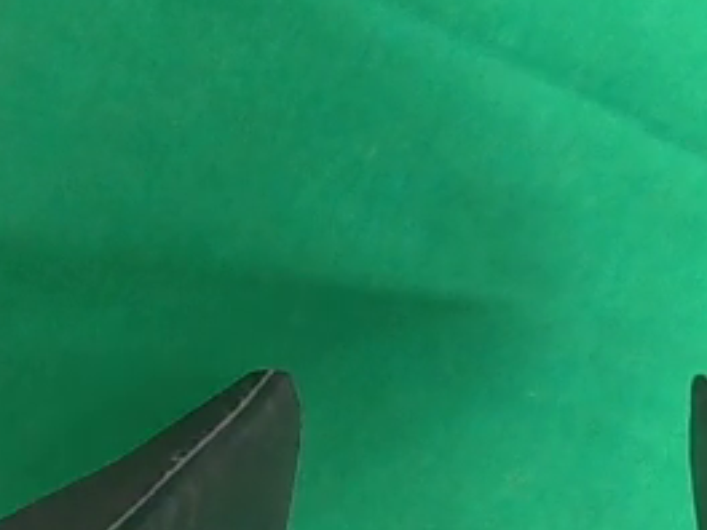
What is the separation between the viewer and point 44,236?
0.14 m

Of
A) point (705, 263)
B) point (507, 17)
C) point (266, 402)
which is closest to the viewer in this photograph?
point (266, 402)

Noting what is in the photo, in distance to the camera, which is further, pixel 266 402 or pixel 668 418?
pixel 668 418

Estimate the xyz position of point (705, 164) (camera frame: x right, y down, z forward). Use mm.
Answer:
(61, -18, 175)

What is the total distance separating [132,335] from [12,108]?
34 millimetres

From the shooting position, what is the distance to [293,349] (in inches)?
6.31

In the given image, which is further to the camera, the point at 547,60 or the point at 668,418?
the point at 668,418

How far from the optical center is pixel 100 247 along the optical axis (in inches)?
5.80

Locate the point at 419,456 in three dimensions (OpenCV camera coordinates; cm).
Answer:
(1.1, 3.1, 17.2)

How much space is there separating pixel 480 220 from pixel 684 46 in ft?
0.15

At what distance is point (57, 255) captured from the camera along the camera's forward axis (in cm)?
14.6

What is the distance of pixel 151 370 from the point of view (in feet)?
0.51

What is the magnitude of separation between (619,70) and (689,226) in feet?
0.10

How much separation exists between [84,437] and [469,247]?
0.203ft

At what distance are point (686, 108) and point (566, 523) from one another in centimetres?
7.7

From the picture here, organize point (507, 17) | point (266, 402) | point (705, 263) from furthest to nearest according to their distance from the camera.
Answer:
point (705, 263) > point (507, 17) > point (266, 402)

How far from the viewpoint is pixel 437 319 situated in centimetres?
16.7

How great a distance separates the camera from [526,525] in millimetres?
183

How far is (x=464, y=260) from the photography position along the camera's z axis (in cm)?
16.5

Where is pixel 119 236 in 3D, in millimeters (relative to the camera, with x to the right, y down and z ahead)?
(-31, -4, 148)

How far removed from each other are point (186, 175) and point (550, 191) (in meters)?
0.06

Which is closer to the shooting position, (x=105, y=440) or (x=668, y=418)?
(x=105, y=440)

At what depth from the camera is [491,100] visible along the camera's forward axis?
0.16m
